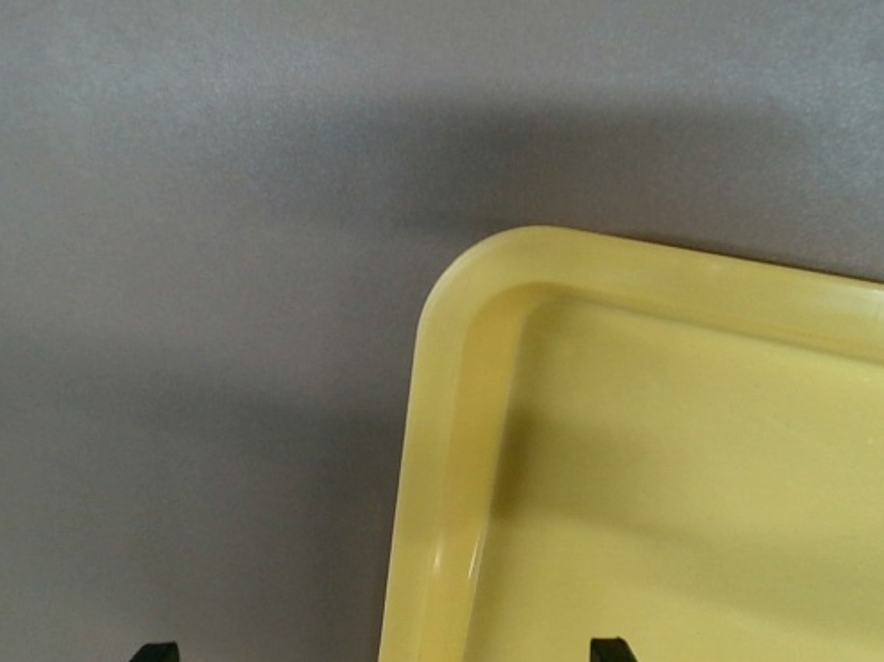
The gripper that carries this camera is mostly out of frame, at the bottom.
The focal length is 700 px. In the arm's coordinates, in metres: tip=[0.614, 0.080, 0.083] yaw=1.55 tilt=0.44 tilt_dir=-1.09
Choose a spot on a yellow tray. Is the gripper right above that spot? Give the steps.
Yellow tray: at (720, 460)
Where the gripper would land: (487, 507)
Error right in the image: about 0.070 m
Error up in the image: about 0.025 m
Image right, in the arm's axes = (cos(yaw), sin(yaw)) = (cos(1.55), sin(1.55)) = (0.021, 1.000)
Image up, in the arm's axes = (-sin(yaw), cos(yaw)) = (-1.000, 0.021)
Move = error right * image right + error up * image up = 0.070 * (0.021, 1.000) + 0.025 * (-1.000, 0.021) = (-0.024, 0.071) m
Target = tip + move = (0.614, 0.080) + (-0.024, 0.071) = (0.590, 0.151) m
Distance to move = sqrt((-0.024)^2 + 0.071^2) = 0.075 m
Lined up (within 0.02 m)? 0.075 >= 0.02, so no
